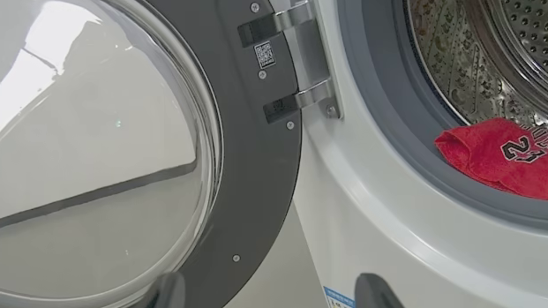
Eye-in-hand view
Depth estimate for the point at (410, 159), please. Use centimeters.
39.7 cm
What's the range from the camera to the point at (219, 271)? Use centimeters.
42.1 cm
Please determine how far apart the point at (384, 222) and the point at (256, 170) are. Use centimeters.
14.4 cm
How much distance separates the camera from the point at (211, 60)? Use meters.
0.377 m
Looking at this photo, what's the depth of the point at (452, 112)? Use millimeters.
424 mm
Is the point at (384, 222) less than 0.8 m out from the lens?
Yes
